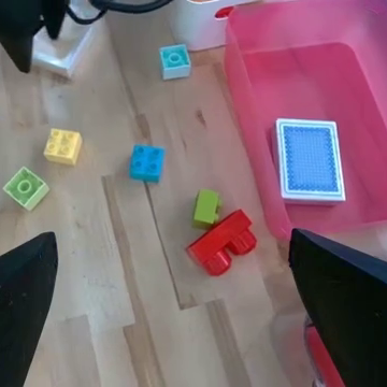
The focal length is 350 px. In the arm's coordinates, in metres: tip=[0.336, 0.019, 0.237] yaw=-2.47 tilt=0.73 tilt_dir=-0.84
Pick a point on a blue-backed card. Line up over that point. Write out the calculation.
Blue-backed card: pixel (309, 159)
Spot straight below the gripper: (175, 300)
Offset right in the picture ≈ 0.144 m
Offset up in the picture ≈ 0.138 m
Picture right, in the arm's axes = (cos(yaw), sin(yaw)) = (cos(-2.47), sin(-2.47)) = (-0.783, -0.622)
Picture up, in the arm's axes = (-sin(yaw), cos(yaw)) = (0.622, -0.783)
Move = offset right · picture right + offset up · picture up = 0.144 · (-0.783, -0.622) + 0.138 · (0.622, -0.783) = (-0.027, -0.198) m
Goal = tip + move = (0.336, 0.019) + (-0.027, -0.198) = (0.309, -0.179) m
Distance to move = √((-0.027)² + (-0.198)²) = 0.200 m
Lined up before the move (within 0.02 m)? 0.200 ≥ 0.02, so no
